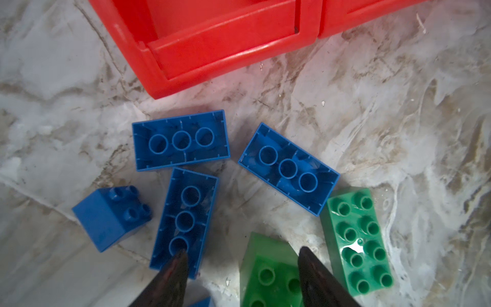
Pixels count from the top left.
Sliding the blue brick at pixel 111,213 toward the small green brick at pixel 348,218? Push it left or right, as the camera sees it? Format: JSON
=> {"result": "right"}
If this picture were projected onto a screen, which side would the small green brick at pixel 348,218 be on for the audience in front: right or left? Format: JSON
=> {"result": "right"}
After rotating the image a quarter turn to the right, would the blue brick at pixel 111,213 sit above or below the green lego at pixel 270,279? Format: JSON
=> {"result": "above"}
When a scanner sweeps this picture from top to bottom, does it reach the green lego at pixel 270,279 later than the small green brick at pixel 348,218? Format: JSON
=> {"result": "yes"}
